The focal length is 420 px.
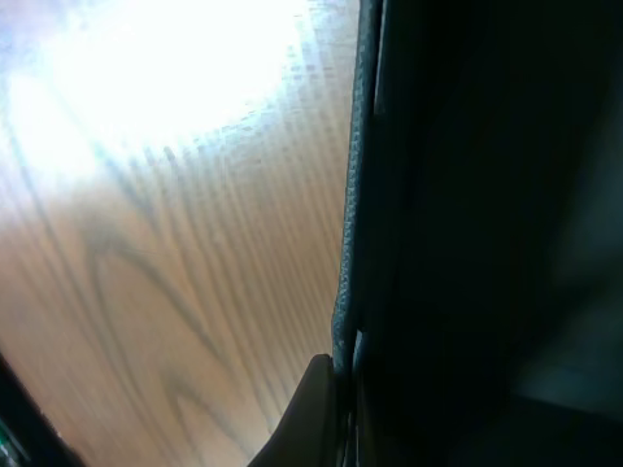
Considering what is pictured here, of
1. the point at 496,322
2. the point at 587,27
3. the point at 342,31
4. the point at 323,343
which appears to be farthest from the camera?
the point at 323,343

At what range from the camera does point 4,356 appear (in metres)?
0.315

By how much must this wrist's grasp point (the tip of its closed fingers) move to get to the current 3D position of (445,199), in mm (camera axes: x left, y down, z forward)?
(-40, -46, 48)

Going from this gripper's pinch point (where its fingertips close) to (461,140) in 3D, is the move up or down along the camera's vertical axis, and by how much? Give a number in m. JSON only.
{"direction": "up", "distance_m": 0.064}

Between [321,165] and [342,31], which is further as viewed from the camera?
[321,165]

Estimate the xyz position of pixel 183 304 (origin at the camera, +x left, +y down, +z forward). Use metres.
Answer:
(0.065, 0.036, 0.220)

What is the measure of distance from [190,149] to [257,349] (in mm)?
103

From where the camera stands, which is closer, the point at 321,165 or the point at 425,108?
the point at 425,108

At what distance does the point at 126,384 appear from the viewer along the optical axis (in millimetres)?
274

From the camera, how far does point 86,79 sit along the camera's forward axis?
18.0 cm

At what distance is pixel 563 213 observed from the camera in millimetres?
132

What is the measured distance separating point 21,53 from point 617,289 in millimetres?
252

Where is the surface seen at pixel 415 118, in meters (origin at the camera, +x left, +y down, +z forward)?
(-0.034, -0.037, 0.134)

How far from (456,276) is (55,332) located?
253 millimetres

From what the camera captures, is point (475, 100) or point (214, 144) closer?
point (475, 100)

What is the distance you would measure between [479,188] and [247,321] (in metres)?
0.126

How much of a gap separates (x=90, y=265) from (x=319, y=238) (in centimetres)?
13.8

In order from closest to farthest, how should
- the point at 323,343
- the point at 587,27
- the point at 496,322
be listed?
1. the point at 587,27
2. the point at 496,322
3. the point at 323,343

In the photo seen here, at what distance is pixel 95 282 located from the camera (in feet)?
0.782

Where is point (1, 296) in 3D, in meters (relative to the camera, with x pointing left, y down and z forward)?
(0.197, 0.040, 0.281)

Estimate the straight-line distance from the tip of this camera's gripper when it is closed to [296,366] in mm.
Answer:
120

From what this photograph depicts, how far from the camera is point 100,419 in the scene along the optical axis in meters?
0.307

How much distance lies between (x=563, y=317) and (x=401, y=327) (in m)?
0.059

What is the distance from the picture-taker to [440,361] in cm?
16.9

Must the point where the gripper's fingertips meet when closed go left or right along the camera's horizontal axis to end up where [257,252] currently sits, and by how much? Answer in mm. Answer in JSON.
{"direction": "left", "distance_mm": 30}

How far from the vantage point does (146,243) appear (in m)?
0.210

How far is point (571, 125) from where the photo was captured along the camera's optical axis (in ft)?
0.397
